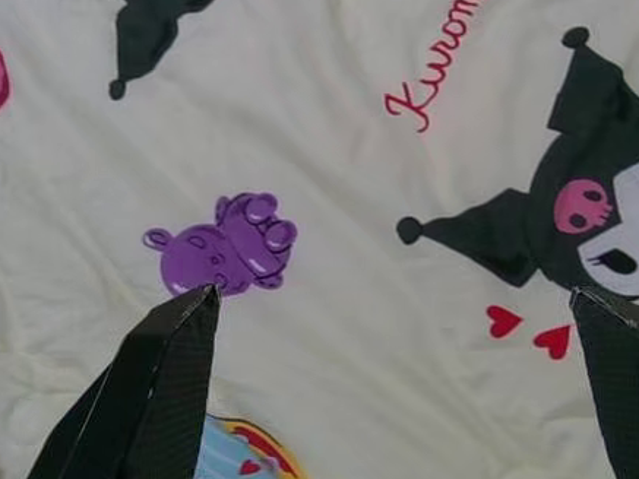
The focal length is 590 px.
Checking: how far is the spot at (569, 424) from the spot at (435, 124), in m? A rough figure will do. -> My estimate is 0.23 meters.
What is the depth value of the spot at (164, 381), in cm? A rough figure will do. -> About 8 centimeters.
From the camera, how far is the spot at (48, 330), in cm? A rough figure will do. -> That's 45 centimeters.
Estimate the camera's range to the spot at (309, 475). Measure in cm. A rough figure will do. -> That's 35 centimeters.
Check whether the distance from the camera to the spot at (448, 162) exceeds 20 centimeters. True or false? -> True
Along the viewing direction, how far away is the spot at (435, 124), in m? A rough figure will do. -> Maybe 0.46 meters.
